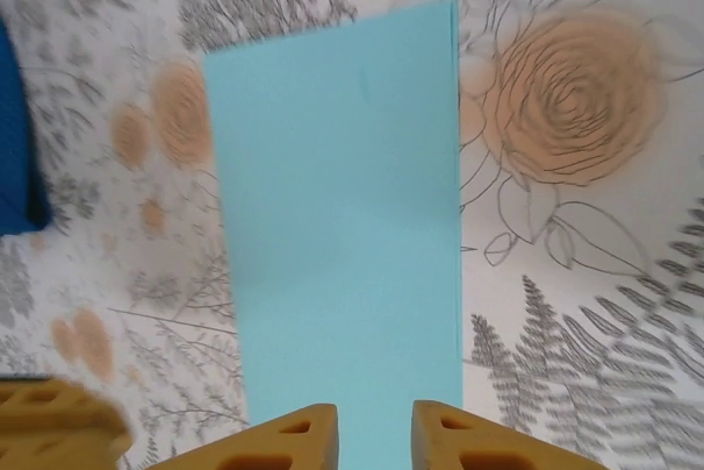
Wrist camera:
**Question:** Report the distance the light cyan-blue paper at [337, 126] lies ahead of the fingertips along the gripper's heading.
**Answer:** 8.0 centimeters

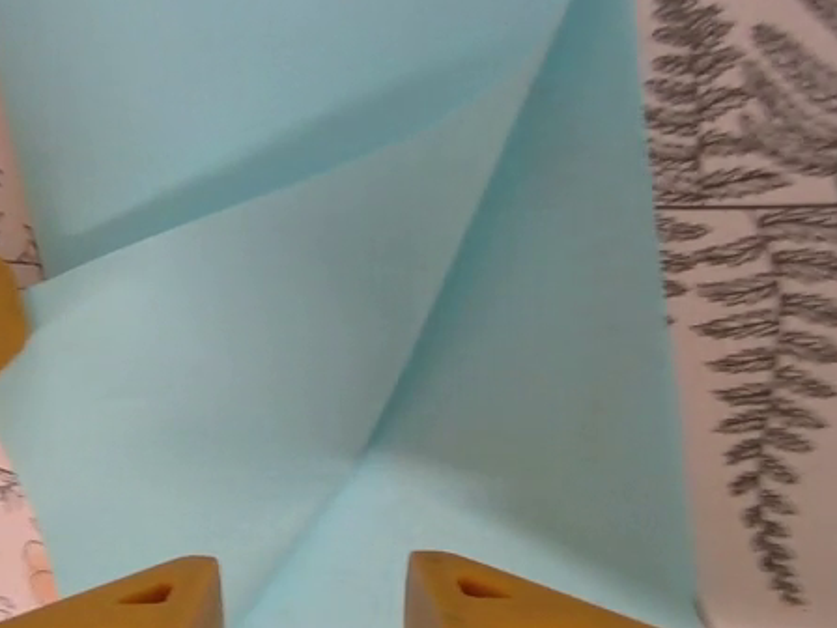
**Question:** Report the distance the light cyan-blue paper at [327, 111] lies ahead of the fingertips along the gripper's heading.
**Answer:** 3.7 centimeters

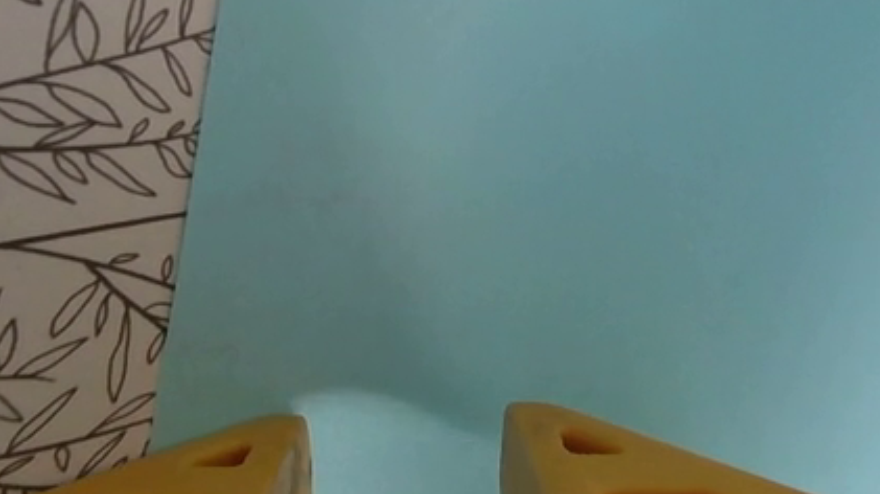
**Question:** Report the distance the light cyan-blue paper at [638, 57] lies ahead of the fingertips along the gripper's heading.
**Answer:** 2.3 centimeters

